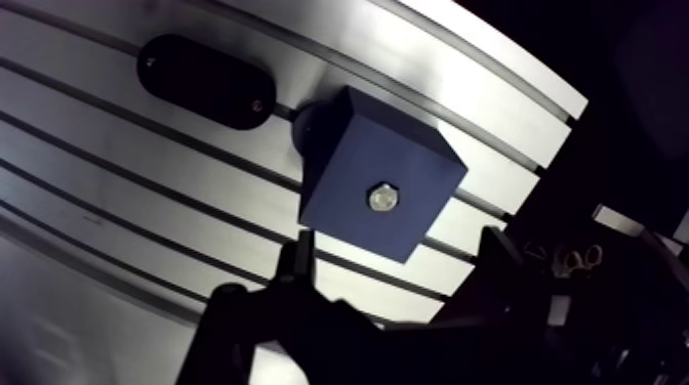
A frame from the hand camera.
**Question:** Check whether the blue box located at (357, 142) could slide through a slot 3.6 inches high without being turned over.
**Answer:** Yes

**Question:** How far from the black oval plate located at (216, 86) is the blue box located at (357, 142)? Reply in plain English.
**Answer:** About 4.3 inches.

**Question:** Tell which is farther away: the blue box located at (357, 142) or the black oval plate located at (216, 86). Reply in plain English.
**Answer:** The black oval plate is deeper.

